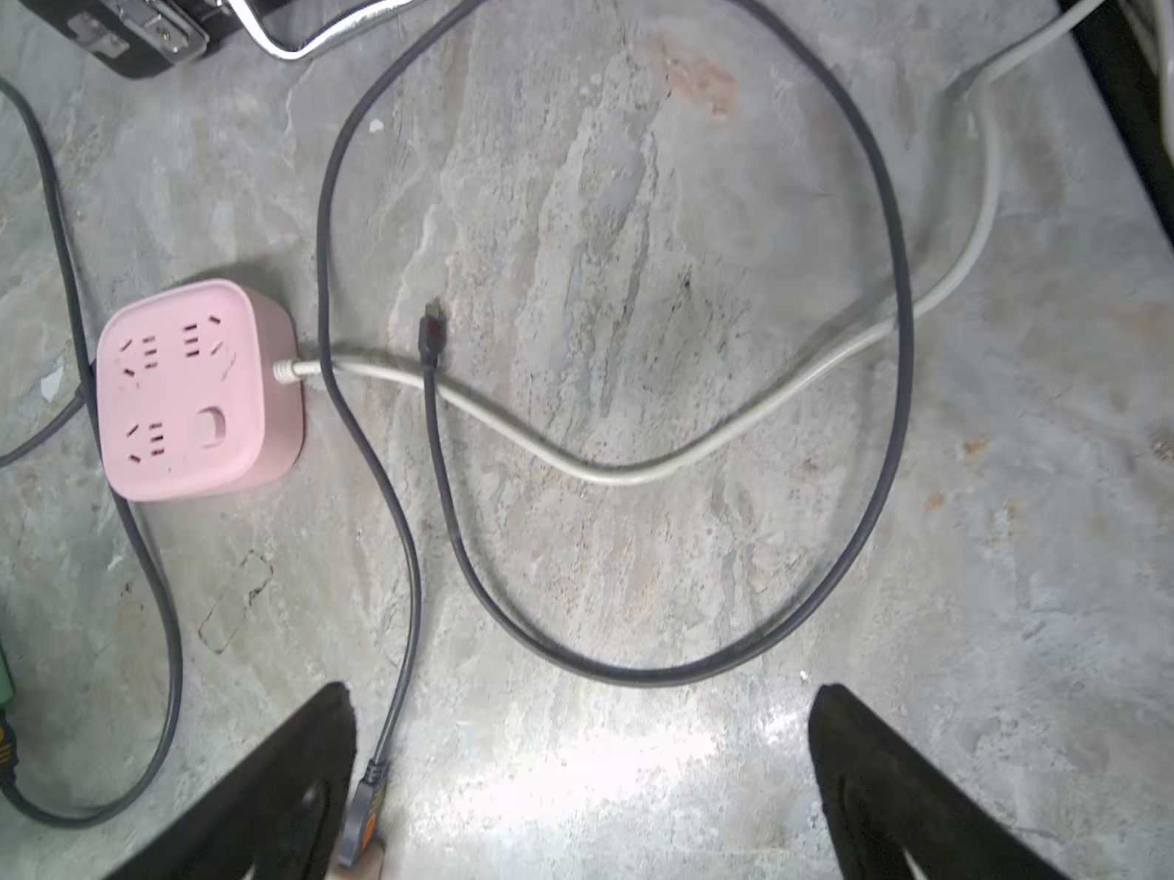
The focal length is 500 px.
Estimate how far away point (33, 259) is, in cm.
31.8
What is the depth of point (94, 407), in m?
0.289
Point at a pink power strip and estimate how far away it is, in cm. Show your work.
Position in the image: (199, 418)
Endpoints: (184, 286), (210, 494)
Apparent size = √((210 - 184)² + (494 - 286)²) = 210 px
Real size ≈ 10.1 cm
Distance = focal length × real size / apparent size = 500 × 10.1 / 210 = 24.0 cm
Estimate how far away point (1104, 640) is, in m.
0.200
